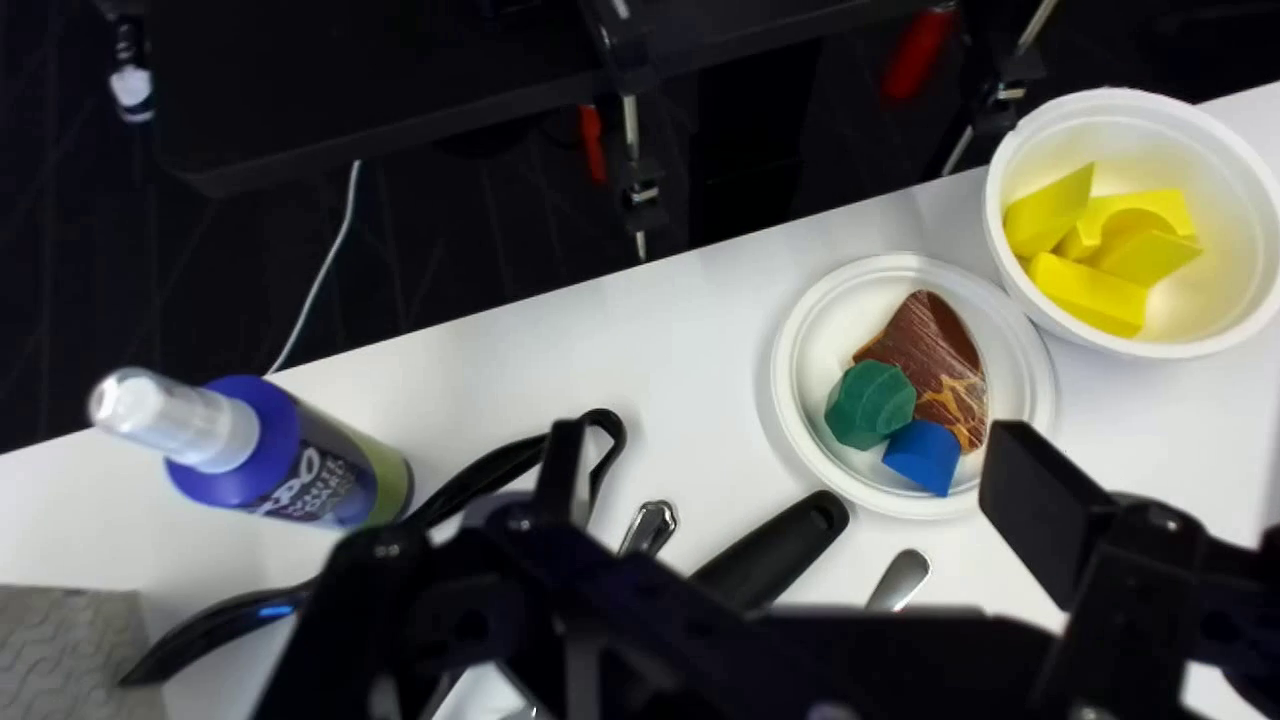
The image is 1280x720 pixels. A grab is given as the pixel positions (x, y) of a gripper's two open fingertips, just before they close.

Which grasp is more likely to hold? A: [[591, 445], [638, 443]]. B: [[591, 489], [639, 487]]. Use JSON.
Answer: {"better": "A", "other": "misses"}

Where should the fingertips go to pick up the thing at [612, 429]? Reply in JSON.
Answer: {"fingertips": [[586, 443], [644, 444]]}

